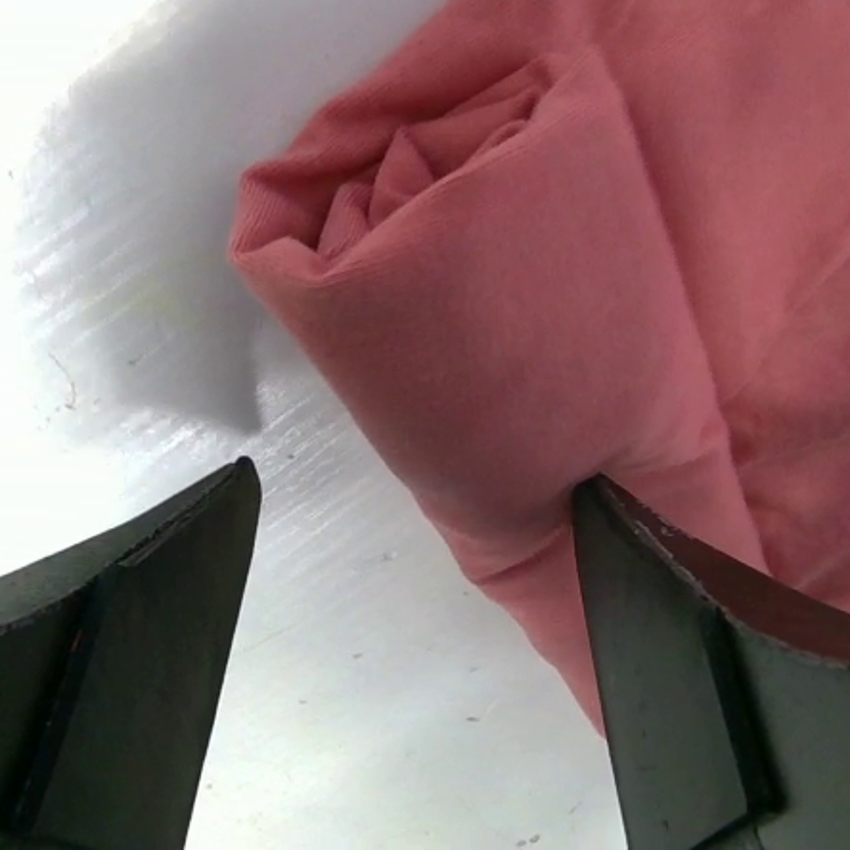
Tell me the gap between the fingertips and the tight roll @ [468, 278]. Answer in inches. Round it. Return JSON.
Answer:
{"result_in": 2}
